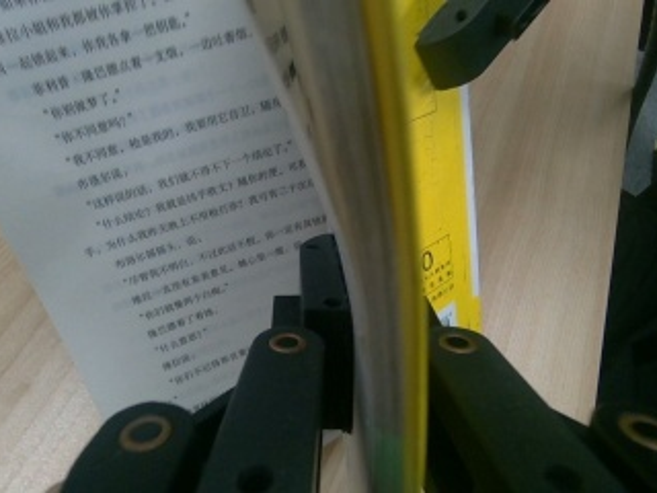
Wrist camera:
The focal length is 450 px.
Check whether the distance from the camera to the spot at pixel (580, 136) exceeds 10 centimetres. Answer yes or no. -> Yes.
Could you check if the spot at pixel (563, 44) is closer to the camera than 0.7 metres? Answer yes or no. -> Yes.
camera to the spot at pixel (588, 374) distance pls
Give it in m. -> 0.245 metres.
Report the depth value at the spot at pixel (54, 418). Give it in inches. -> 6.5 inches.
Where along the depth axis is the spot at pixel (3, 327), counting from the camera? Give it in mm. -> 171 millimetres.
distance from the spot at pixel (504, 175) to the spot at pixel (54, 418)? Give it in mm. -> 274 millimetres.
